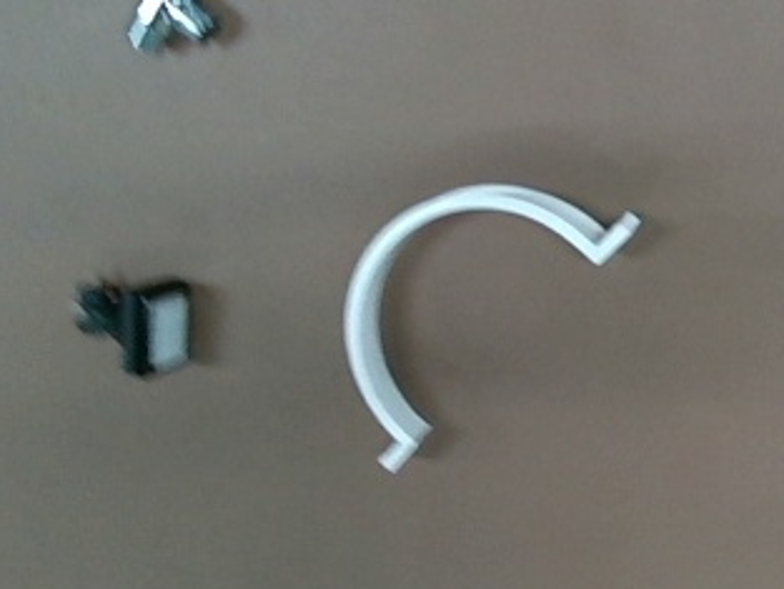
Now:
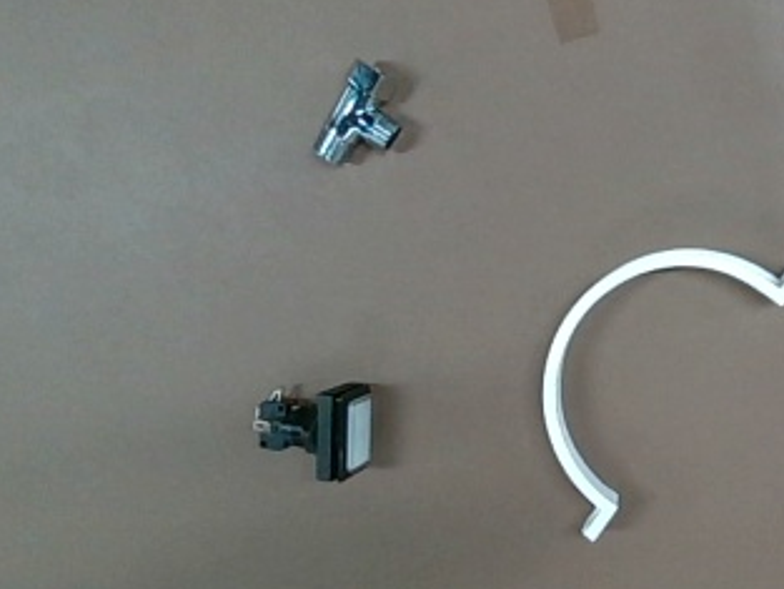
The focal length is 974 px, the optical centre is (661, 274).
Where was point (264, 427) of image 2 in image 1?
[78, 311]
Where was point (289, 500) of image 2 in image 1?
[104, 381]
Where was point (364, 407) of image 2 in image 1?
[174, 305]
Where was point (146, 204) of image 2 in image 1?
out of view
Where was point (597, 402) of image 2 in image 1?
[409, 331]
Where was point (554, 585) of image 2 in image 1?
[358, 502]
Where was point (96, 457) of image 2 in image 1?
out of view
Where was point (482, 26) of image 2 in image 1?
out of view
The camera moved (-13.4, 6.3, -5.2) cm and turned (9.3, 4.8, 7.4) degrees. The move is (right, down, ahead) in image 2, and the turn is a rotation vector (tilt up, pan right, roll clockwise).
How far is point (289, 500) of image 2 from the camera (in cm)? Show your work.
In image 1: (104, 381)
Lens distortion: small
With the camera's turn undone = (104, 381) rotated by (-9.3, -4.8, -7.4) degrees = (-4, 640)
Parallax in x = -4 − 289 = -293 px
Pixels from centre = -4 − 661 = -665 px
Depth = (focal length × move right − pixels from centre × move ahead) / parallax = (974 × (-13.4) − (-665) × (-5.2)) / (-293) = (-13051.6 − 3458) / (-293) = -16509.6 / (-293) = 56.3 cm
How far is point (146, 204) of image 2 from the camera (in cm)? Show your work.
In image 1: out of view, so can't triangulate
Depth ≈ 54.9 cm
